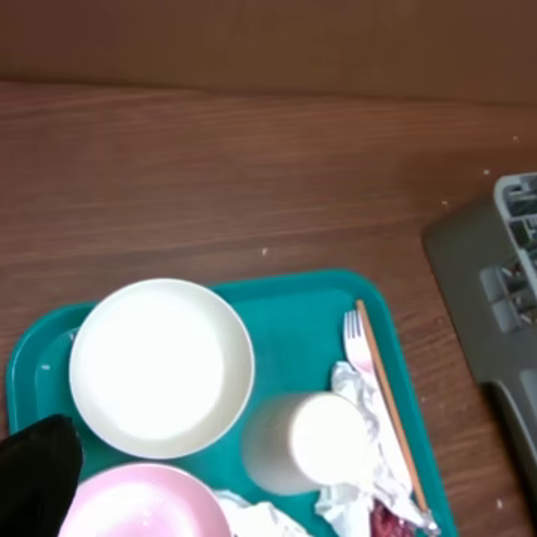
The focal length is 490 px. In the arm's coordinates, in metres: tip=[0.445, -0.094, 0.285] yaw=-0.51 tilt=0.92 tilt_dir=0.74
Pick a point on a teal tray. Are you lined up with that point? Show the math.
Teal tray: pixel (291, 306)
Going straight down, the gripper lands at: (162, 462)
Offset right in the picture ≈ 0.098 m
Offset up in the picture ≈ 0.128 m
Picture right, in the arm's axes = (cos(yaw), sin(yaw)) = (cos(-0.51), sin(-0.51)) = (0.873, -0.488)
Picture up, in the arm's axes = (-sin(yaw), cos(yaw)) = (0.488, 0.873)
Move = offset right × picture right + offset up × picture up = 0.098 × (0.873, -0.488) + 0.128 × (0.488, 0.873) = (0.148, 0.064) m
Target = tip + move = (0.445, -0.094) + (0.148, 0.064) = (0.593, -0.030) m
Distance to move = √(0.148² + 0.064²) = 0.161 m
Lined up (within 0.02 m)? 0.161 ≥ 0.02, so no
